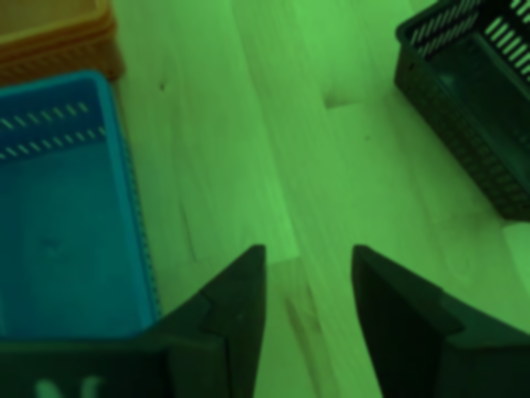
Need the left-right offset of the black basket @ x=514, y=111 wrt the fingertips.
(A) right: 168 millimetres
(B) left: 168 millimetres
(A) right: 168 millimetres
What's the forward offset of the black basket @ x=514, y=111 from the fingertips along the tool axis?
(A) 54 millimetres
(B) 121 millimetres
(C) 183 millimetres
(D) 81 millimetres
(C) 183 millimetres
